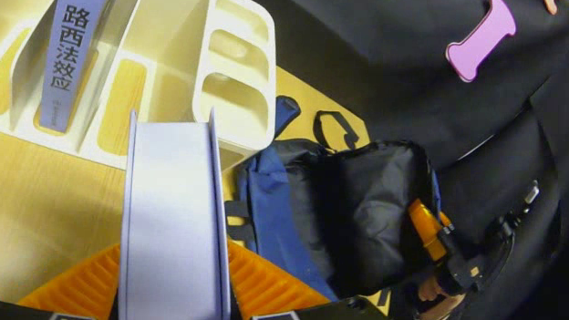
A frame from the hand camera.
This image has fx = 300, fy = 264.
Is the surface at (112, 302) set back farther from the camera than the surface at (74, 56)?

No.

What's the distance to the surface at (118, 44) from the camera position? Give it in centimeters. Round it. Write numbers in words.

Thirty-two centimetres.

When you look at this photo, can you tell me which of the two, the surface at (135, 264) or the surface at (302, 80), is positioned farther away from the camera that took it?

The surface at (302, 80).

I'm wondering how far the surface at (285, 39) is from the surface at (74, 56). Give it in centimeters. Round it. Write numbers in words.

Fifty-two centimetres.

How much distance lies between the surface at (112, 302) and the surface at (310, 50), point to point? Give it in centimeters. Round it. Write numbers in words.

Sixty-eight centimetres.

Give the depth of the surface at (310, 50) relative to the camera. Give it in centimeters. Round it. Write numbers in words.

Sixty-five centimetres.

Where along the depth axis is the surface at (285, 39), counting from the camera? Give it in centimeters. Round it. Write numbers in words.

Sixty-one centimetres.

